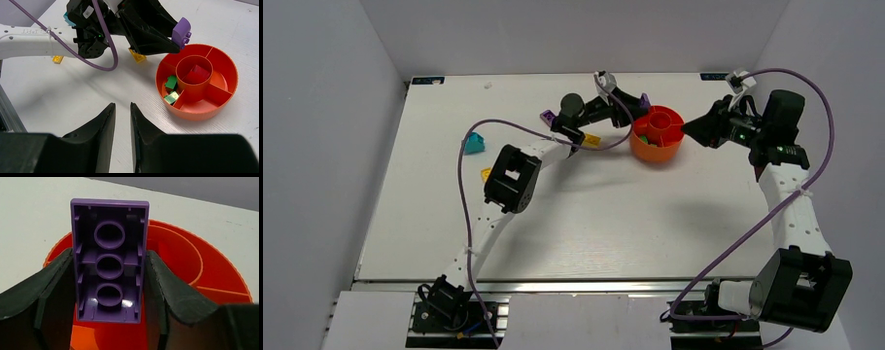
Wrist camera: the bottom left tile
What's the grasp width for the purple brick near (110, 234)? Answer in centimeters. Around 3.0 cm across.
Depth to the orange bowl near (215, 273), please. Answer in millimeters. Around 243 mm.
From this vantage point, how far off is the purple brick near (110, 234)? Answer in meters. Approximately 0.127 m.
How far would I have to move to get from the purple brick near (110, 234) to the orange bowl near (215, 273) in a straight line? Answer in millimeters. It's about 148 mm.
